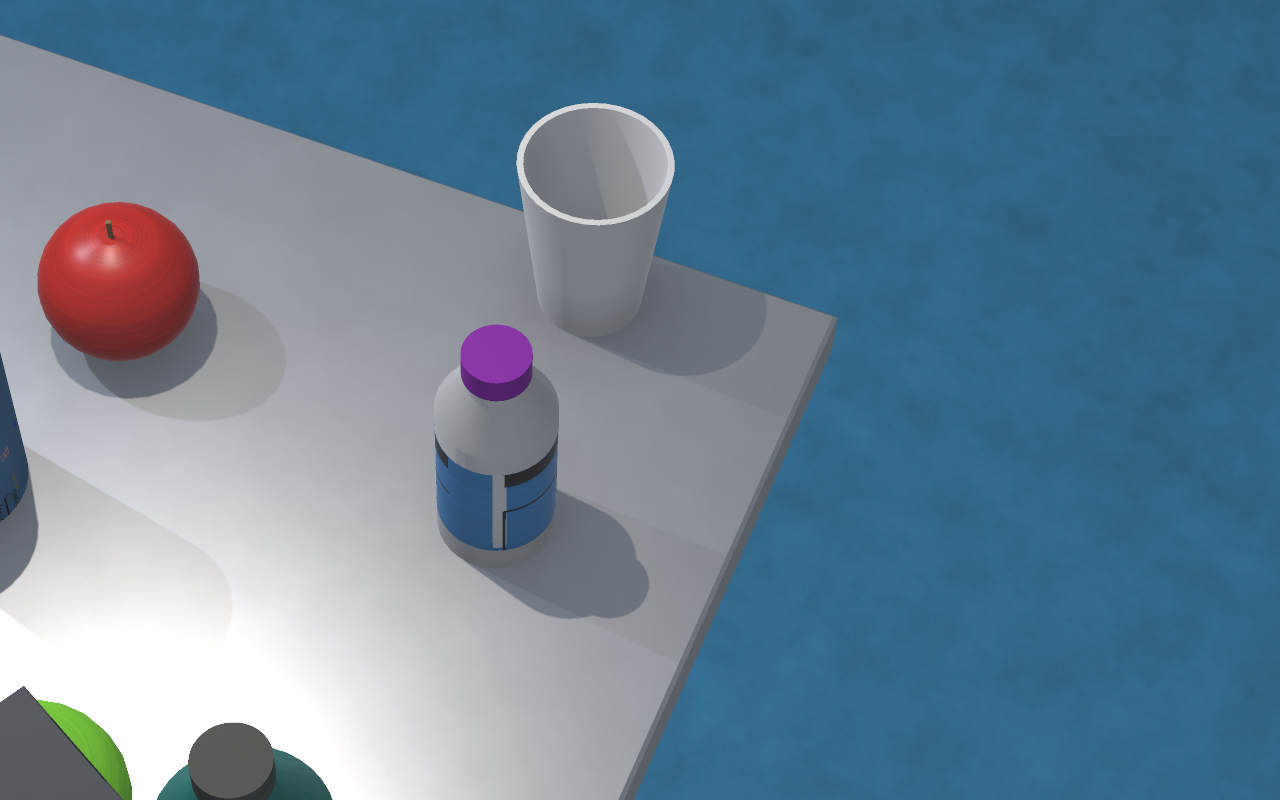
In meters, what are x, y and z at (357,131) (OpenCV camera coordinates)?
(-0.256, -0.244, 2.518)

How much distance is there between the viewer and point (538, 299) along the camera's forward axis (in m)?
1.317

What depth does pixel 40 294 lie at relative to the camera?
4.141 feet

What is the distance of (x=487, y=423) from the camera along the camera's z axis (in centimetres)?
115.7

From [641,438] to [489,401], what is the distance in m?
0.143

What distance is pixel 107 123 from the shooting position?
1374 millimetres

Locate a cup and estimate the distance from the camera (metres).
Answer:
(593,184), 1.300 metres

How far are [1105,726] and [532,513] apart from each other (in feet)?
3.595

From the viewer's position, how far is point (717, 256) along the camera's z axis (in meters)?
2.454

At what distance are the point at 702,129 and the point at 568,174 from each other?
1.256 metres

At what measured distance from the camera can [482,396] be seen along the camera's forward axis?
114.9 centimetres

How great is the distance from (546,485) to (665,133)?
4.463 feet

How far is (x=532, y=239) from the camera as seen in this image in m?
1.267

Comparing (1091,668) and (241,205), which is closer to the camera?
(241,205)

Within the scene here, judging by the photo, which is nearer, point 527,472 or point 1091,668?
point 527,472

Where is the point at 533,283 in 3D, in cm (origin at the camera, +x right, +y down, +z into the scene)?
(-5.1, -5.6, 132.8)

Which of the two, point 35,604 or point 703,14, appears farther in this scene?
point 703,14

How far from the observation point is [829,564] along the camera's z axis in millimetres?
2276
